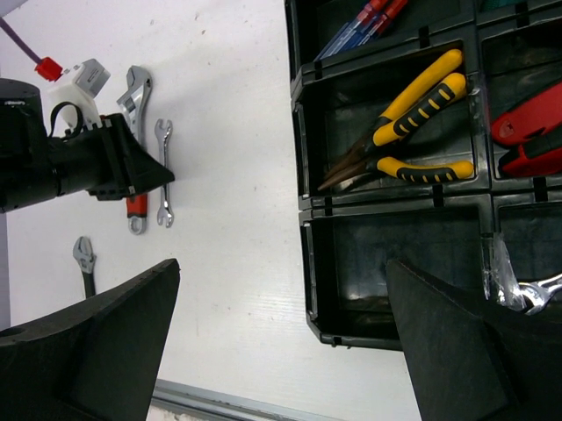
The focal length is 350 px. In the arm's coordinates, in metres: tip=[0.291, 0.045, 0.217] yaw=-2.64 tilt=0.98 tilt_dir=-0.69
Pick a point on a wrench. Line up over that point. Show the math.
Wrench: pixel (162, 132)
Where the gripper would land: (392, 243)
Offset right in the image ≈ -0.321 m
Offset up in the image ≈ 0.159 m
Image right, in the arm's axes = (cos(yaw), sin(yaw)) = (cos(-2.64), sin(-2.64)) = (-0.877, -0.481)
Image up, in the arm's axes = (-sin(yaw), cos(yaw)) = (0.481, -0.877)
Move = offset right × image right + offset up × image up = -0.321 × (-0.877, -0.481) + 0.159 × (0.481, -0.877) = (0.358, 0.015) m
Goal = tip + move = (0.291, 0.045) + (0.358, 0.015) = (0.649, 0.060) m
Distance to move = √(0.358² + 0.015²) = 0.358 m
Lined up already (within 0.02 m)? 0.358 ≥ 0.02, so no
